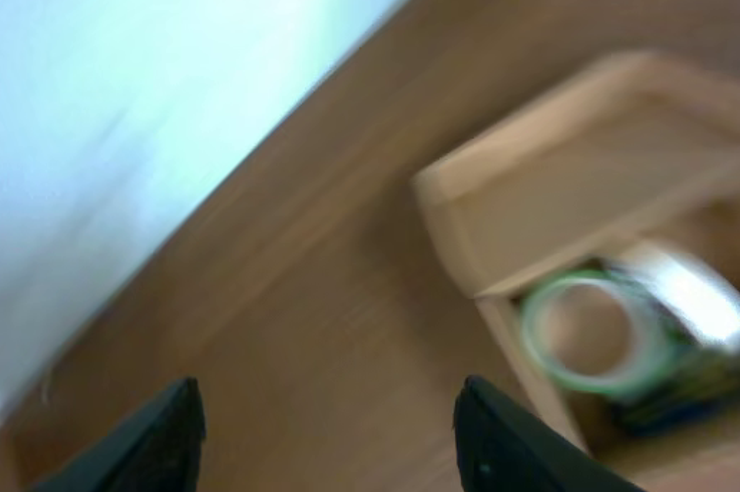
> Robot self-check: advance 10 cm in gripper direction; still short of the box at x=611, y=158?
Yes.
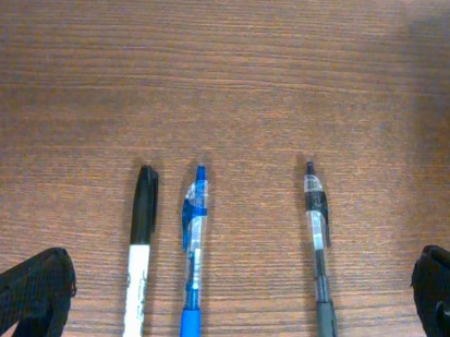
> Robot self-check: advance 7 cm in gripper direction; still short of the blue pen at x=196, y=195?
Yes.
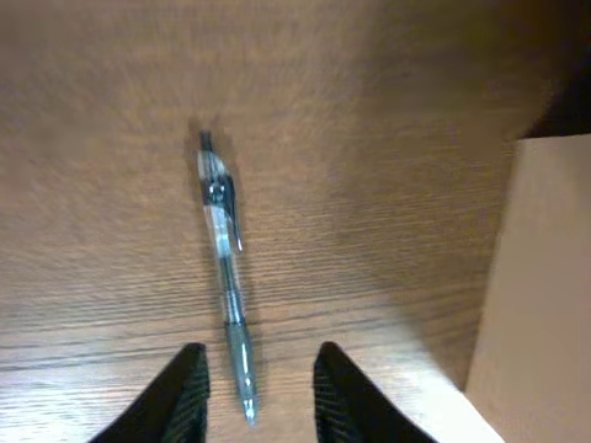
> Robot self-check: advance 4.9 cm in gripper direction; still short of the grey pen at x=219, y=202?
Yes.
